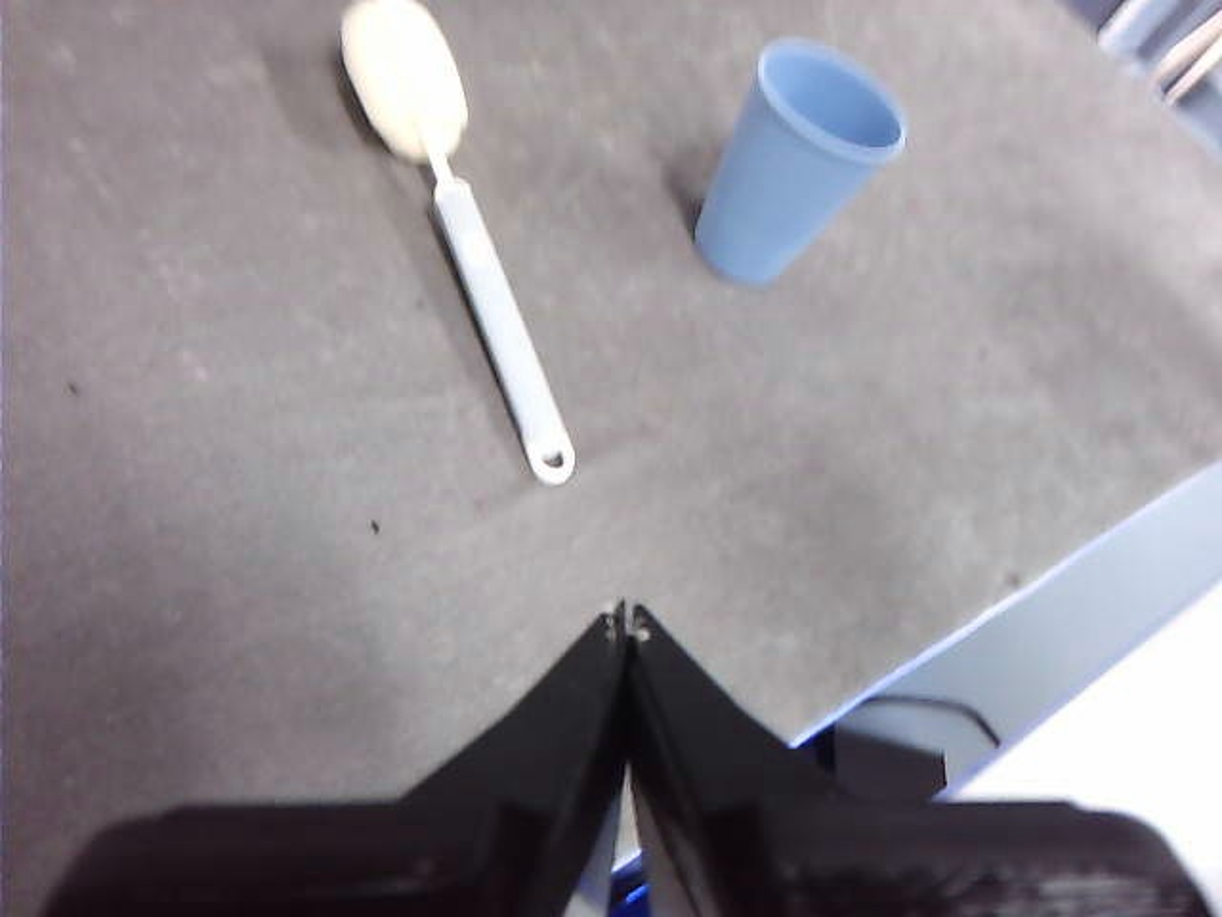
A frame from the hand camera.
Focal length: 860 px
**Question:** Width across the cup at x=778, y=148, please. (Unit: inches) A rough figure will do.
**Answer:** About 3 inches across.

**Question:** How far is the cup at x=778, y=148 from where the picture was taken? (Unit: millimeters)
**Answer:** The camera is 426 millimeters from the cup at x=778, y=148.

